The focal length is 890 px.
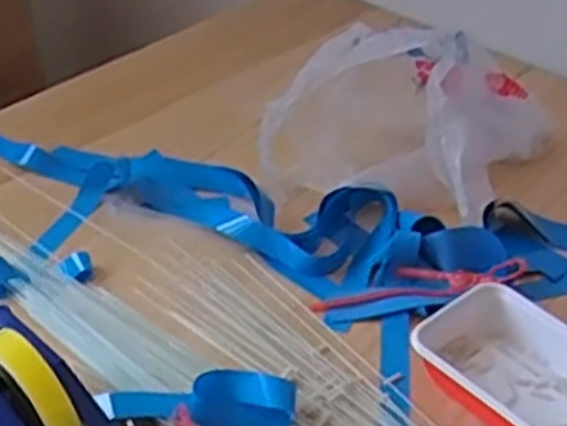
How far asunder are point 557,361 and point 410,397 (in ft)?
0.441

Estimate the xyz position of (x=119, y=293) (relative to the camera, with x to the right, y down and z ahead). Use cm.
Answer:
(-14.8, 7.4, 82.6)

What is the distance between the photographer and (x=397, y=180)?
921 millimetres

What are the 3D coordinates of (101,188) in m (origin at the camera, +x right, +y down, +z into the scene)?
(-0.186, -0.025, 0.937)

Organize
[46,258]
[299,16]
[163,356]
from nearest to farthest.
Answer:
[163,356], [46,258], [299,16]

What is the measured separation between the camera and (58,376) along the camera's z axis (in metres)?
0.621

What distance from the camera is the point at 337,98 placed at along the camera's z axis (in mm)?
962

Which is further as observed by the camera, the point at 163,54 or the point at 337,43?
the point at 163,54

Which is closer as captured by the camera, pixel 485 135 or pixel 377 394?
pixel 377 394

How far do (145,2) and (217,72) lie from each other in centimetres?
41.2

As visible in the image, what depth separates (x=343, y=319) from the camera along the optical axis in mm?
806

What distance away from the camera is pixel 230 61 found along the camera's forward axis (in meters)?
1.391

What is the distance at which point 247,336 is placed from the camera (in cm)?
77.2

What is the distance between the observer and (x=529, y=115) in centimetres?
97.8

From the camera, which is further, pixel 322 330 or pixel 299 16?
pixel 299 16

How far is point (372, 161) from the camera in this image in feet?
3.176

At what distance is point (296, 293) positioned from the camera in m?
0.831

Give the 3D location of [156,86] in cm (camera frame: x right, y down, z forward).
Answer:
(-19.8, -19.8, 141.8)

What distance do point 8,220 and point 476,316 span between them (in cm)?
47.1

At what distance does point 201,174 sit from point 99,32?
941mm

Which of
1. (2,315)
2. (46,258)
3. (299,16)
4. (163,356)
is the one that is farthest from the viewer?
(299,16)

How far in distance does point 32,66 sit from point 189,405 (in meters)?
0.918

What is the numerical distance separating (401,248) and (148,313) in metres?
0.240
